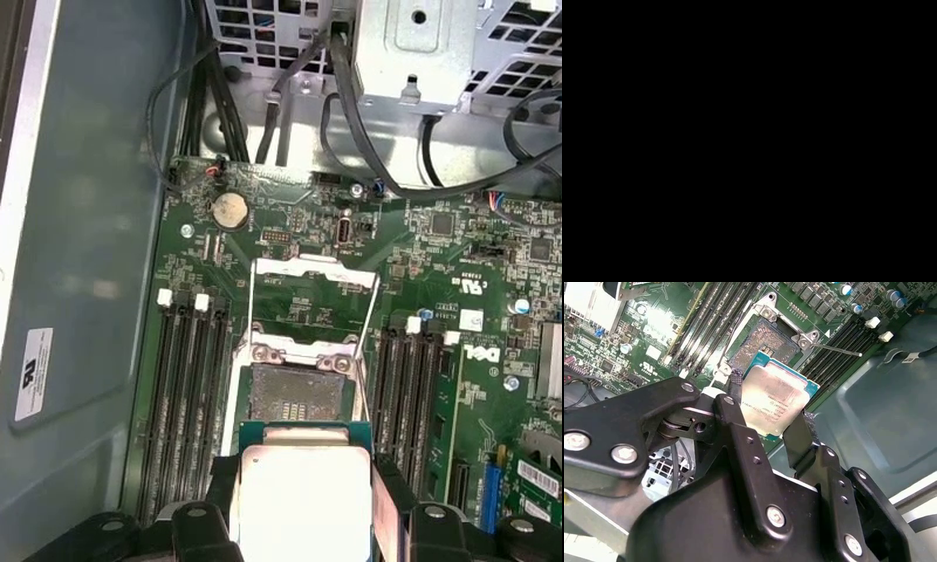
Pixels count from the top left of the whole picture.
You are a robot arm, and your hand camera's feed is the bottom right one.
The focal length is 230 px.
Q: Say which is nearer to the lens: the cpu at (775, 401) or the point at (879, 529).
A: the point at (879, 529)
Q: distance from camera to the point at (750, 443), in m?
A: about 0.088m
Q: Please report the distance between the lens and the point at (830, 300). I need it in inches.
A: about 8.3in
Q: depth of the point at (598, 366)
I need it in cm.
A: about 25.4cm
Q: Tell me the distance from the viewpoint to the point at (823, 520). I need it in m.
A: about 0.078m
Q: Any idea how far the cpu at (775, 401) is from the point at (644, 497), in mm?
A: about 98mm
